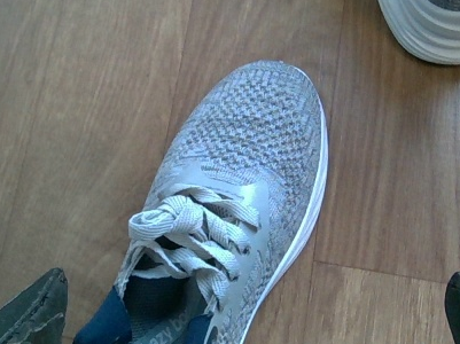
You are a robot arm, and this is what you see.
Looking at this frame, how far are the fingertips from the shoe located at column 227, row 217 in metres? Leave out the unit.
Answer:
0.113
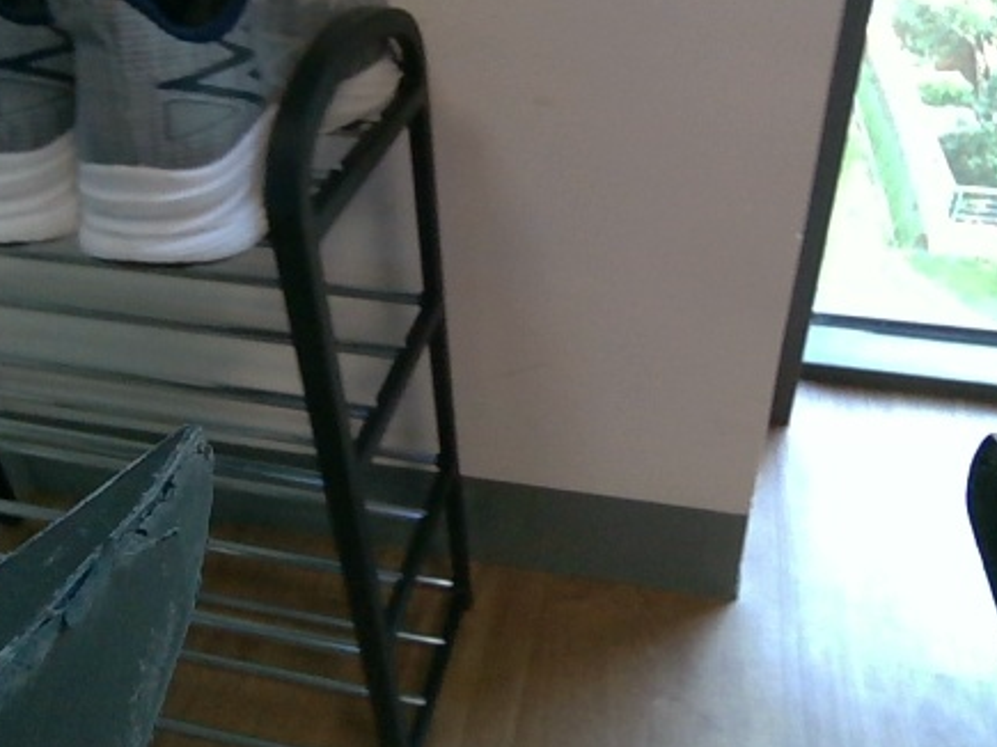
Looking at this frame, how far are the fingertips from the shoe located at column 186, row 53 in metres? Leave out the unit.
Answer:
0.322
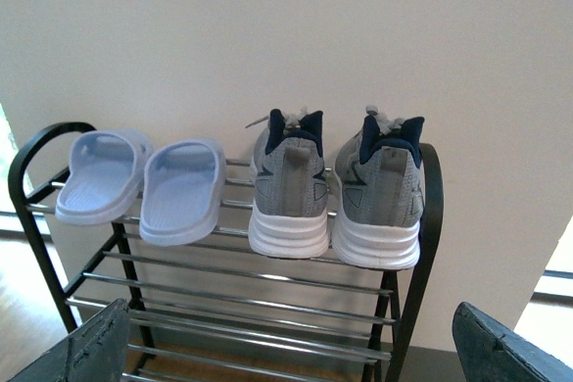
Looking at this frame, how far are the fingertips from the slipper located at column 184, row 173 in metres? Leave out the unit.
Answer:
0.426
